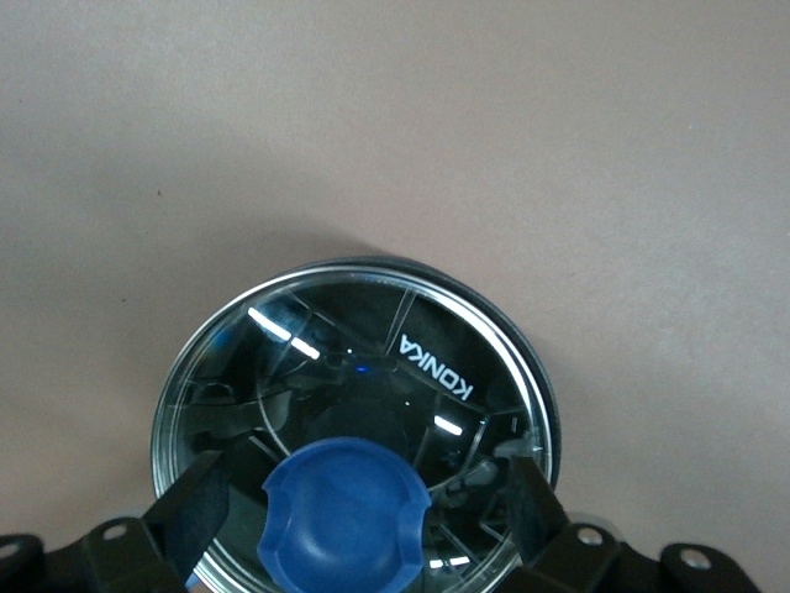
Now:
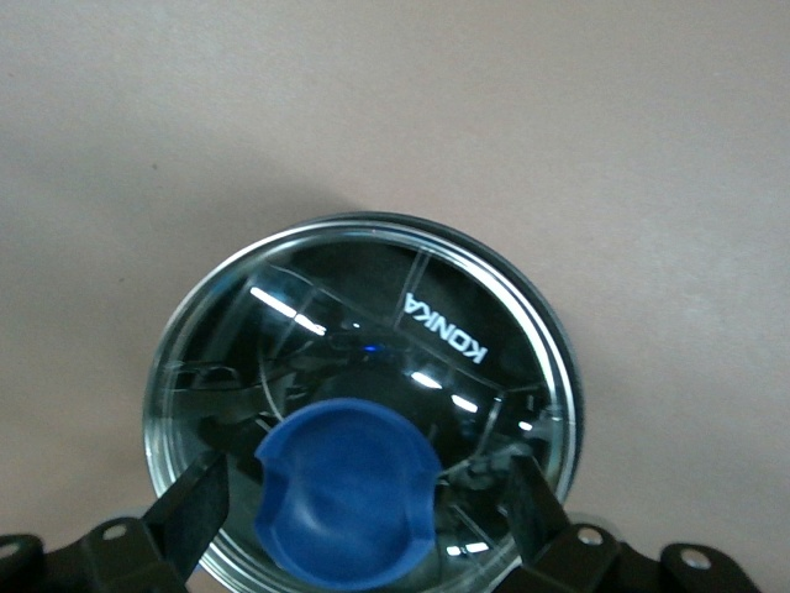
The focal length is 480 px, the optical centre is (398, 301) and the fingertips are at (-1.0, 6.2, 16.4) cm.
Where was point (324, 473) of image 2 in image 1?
[324, 503]
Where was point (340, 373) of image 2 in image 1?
[336, 402]
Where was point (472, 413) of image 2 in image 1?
[457, 435]
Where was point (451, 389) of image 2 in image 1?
[438, 413]
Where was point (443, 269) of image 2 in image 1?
[435, 309]
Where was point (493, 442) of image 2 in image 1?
[476, 462]
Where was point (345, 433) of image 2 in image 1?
[343, 468]
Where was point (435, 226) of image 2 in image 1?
[429, 272]
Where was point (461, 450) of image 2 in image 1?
[447, 474]
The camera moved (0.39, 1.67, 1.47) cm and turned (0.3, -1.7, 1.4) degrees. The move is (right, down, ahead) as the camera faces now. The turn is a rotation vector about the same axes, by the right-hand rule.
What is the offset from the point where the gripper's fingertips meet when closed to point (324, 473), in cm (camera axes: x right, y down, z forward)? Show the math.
Same point in image 1: (324, 503)
Lens distortion: small
With the camera's turn undone = (324, 503) rotated by (-0.3, 1.7, -1.4) degrees = (343, 507)
Shift in y = 507 - 473 = 34 px
Pixels from centre = 507 - 301 = 206 px
Depth = (focal length · move down - pixels from centre · move ahead) / shift = (480 · 1.67 - 206 · 1.47) / 34 = (801.6 - 302.82) / 34 = 498.78 / 34 = 14.7 cm
Right of the camera = (x - centre x) · depth / focal length = (324 - 398) · 14.7 / 480 = -2.3 cm
Down from the camera = (y - centre y) · depth / focal length = (473 - 301) · 14.7 / 480 = 5.3 cm
From the fingertips = (right, down, depth) - fingertips = (-2.3, 5.3, 14.7) - (-1.0, 6.2, 16.4) = (-1.3, -0.9, -1.7) cm
Between the fingers? maybe
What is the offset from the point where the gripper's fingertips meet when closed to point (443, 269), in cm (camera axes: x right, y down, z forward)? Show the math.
Same point in image 1: (435, 309)
Lens distortion: small
With the camera's turn undone = (435, 309) rotated by (-0.3, 1.7, -1.4) degrees = (450, 310)
Shift in y = 310 - 269 = 41 px
Pixels from centre = 310 - 301 = 9 px
Depth = (focal length · move down - pixels from centre · move ahead) / shift = (480 · 1.67 - 9 · 1.47) / 41 = (801.6 - 13.23) / 41 = 788.37 / 41 = 19.2 cm
Right of the camera = (x - centre x) · depth / focal length = (443 - 398) · 19.2 / 480 = 1.8 cm
Down from the camera = (y - centre y) · depth / focal length = (269 - 301) · 19.2 / 480 = -1.3 cm
From the fingertips = (right, down, depth) - fingertips = (1.8, -1.3, 19.2) - (-1.0, 6.2, 16.4) = (2.8, -7.5, 2.8) cm
Between the fingers? no
